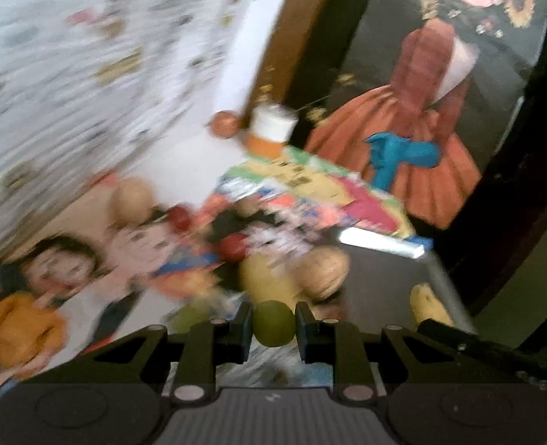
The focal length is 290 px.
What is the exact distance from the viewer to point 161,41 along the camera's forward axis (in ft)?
0.868

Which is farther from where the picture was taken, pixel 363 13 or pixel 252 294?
pixel 363 13

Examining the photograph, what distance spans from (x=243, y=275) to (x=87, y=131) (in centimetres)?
21.1

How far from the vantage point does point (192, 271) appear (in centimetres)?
27.3

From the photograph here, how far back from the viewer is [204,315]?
21.7 cm

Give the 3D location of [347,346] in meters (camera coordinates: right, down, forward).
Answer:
(0.023, 0.039, 0.083)

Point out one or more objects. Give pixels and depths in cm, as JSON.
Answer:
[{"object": "worktop", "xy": [193, 156], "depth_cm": 49.0}, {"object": "grape", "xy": [273, 323], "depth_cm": 14.0}]

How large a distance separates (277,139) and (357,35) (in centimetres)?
46.6

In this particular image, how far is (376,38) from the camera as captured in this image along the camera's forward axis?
2.256 feet

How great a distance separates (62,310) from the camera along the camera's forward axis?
0.590ft

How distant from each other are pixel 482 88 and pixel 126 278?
1048 mm

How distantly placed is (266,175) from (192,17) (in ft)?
1.019

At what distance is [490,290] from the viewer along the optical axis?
0.750 meters

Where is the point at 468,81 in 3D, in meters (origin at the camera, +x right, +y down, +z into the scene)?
(0.615, -0.461, 0.683)

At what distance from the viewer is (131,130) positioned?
1.039 ft

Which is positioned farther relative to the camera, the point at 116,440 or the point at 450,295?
the point at 450,295

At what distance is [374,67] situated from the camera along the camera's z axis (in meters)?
0.734

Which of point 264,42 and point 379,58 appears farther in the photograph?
point 379,58
